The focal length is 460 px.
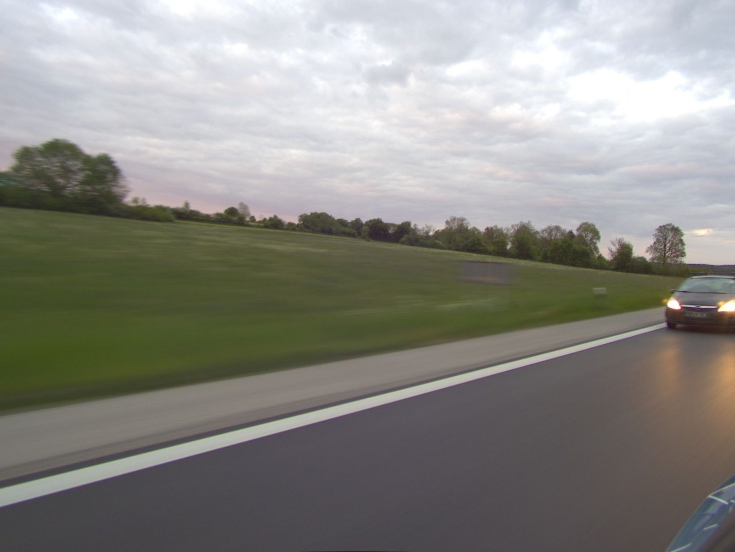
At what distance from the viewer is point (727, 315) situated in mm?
11936

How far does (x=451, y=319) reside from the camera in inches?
465

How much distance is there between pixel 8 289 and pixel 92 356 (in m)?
12.2

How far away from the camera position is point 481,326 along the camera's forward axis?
11588 millimetres

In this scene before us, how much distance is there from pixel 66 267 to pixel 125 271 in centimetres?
248

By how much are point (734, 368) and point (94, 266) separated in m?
25.6

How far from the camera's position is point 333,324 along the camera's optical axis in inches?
417

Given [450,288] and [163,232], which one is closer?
[450,288]

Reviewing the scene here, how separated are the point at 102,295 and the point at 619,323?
17.0 m

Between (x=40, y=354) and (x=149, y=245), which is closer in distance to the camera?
(x=40, y=354)

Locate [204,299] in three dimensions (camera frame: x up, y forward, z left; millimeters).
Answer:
(-852, 17003, 6126)

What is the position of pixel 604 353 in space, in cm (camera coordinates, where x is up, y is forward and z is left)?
(-137, 850, -435)

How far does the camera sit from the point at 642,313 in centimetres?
1743

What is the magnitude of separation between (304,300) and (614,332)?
1051cm

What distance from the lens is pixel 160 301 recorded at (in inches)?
613

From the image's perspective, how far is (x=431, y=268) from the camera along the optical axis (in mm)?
44652

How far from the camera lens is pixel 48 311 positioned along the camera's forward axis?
41.9ft

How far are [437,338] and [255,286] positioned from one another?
45.1ft

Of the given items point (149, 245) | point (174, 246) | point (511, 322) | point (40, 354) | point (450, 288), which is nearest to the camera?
point (40, 354)

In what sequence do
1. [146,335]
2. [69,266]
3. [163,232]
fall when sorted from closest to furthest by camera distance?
[146,335] → [69,266] → [163,232]

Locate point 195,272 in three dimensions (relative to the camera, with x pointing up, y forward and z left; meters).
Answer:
(0.20, 24.32, 9.24)

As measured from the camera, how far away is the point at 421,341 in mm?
9559
